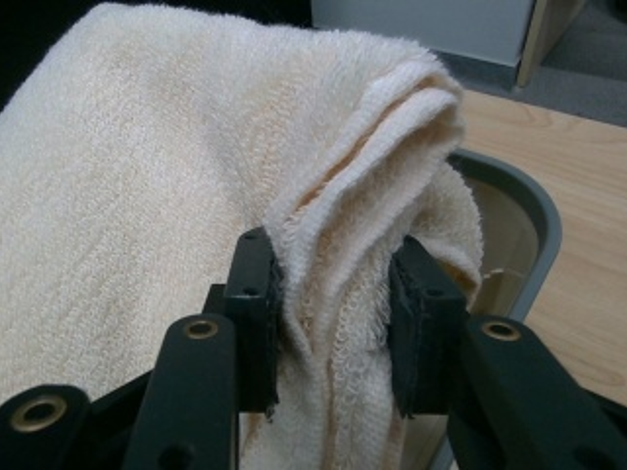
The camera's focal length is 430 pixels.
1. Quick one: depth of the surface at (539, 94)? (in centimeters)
The surface at (539, 94) sits about 124.9 cm away.
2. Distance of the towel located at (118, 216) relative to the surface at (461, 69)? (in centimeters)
Somewhere around 142.0 cm.
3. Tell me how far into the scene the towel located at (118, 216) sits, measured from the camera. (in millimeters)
That's 131 mm.
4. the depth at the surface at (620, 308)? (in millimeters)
The surface at (620, 308) sits about 227 mm away.
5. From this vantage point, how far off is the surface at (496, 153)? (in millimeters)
Somewhere near 311 mm.
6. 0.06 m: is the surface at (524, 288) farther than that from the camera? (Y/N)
Y
